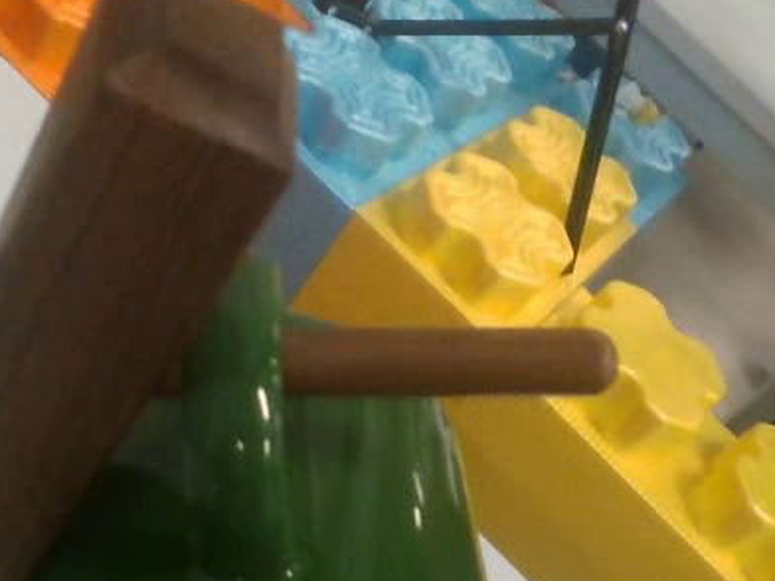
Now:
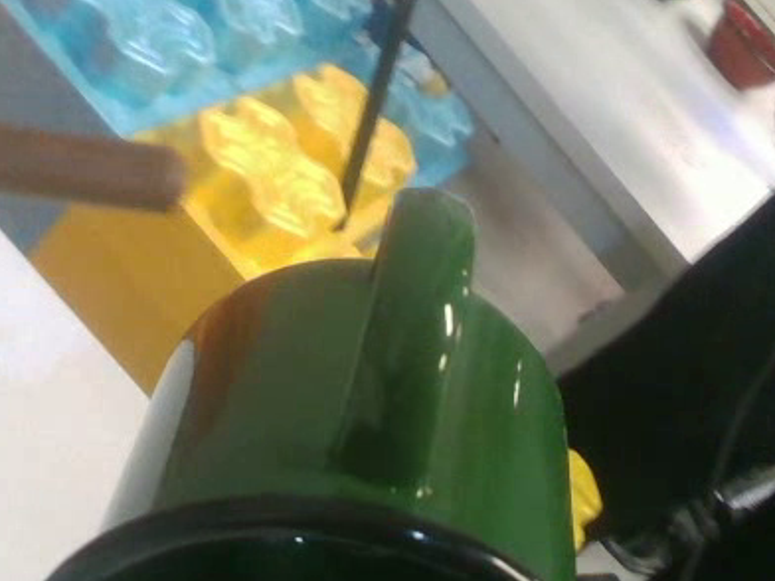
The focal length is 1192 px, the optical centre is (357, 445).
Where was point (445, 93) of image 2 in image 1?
[658, 118]
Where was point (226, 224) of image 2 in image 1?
[459, 282]
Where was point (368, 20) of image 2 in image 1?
[571, 55]
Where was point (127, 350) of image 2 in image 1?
hidden
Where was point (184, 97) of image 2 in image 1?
[406, 161]
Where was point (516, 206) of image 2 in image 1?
[723, 214]
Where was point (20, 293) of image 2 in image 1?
hidden
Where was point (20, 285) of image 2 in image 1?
hidden
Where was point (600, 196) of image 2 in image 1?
out of view
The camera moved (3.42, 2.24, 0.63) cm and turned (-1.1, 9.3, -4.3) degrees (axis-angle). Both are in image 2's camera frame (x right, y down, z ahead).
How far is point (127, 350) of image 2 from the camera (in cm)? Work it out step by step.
Same point in image 1: hidden, so can't triangulate
Depth by eye ≈ 86.2 cm
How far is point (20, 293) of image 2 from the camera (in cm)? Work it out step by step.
Same point in image 1: hidden, so can't triangulate
Depth by eye ≈ 54.8 cm
